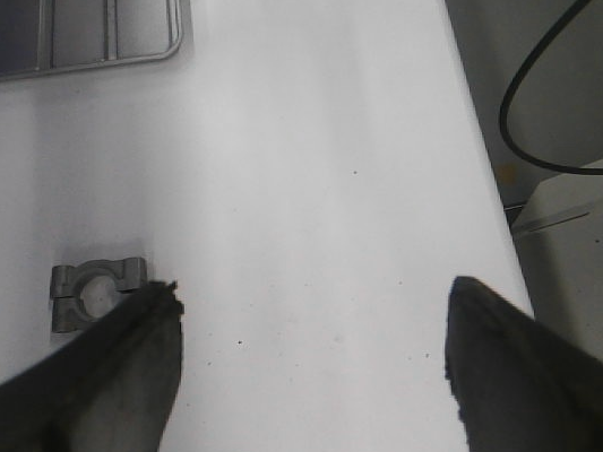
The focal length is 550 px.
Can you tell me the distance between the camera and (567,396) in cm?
7.2

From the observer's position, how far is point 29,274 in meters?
0.334

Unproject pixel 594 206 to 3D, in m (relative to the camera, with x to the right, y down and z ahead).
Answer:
(0.367, -0.025, 0.697)

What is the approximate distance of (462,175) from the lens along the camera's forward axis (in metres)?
0.337

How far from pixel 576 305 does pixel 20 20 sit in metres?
0.650

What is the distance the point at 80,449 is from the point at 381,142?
293mm

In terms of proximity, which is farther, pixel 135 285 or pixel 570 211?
pixel 570 211

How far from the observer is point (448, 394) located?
305 mm

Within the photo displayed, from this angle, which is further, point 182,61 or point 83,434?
point 182,61

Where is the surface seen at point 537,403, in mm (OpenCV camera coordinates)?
(33, 25, 79)

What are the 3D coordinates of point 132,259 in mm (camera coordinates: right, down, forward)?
(-97, 19, 322)

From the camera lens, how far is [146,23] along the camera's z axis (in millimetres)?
376

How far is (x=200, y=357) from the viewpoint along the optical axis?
317mm

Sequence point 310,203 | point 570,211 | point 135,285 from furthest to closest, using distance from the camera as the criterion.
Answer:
point 570,211 → point 310,203 → point 135,285

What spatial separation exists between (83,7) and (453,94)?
10.25 inches

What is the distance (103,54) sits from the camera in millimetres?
370

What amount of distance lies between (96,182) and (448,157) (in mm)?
220

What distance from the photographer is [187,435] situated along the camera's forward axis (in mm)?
307

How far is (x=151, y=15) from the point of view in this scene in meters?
0.377

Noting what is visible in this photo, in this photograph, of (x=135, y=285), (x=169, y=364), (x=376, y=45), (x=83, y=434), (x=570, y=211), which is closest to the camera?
(x=83, y=434)

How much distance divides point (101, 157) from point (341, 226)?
0.520 feet

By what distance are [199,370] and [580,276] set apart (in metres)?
0.540
